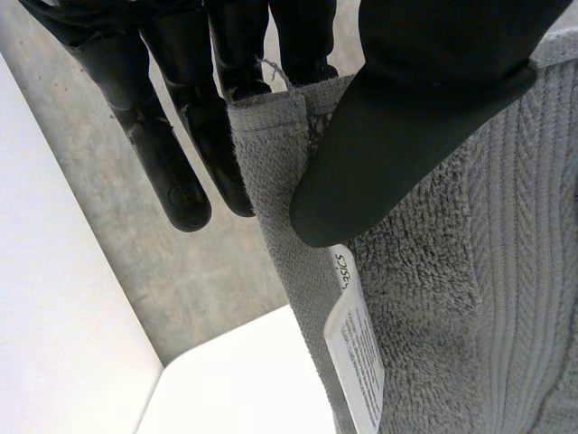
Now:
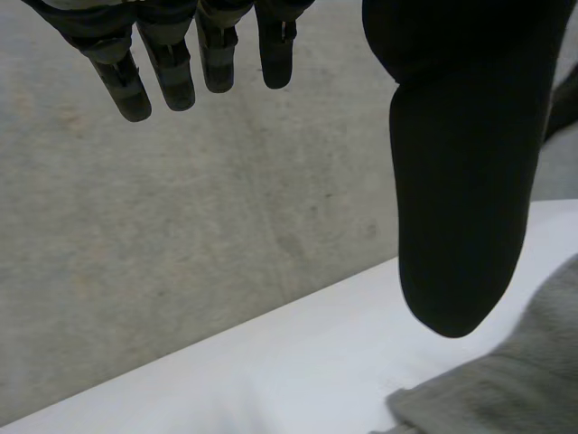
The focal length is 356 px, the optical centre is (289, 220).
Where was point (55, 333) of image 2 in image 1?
[233, 276]
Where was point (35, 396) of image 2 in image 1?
[226, 321]
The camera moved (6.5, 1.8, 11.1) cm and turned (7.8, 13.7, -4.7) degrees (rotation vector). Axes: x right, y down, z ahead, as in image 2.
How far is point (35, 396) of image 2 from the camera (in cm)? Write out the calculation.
In image 1: (226, 321)
Lens distortion: small
Corrected for the turn = (226, 321) rotated by (-7.8, -13.7, 4.7) degrees = (115, 377)
Parallax in x = 115 - 35 = 80 px
Pixels from centre = 115 - 289 = -174 px
Depth = (focal length * move right - pixels from centre * move ahead) / parallax = (356 * 6.5 - (-174) * 11.1) / 80 = (2314 - (-1931.4)) / 80 = 4245.4 / 80 = 53.1 cm
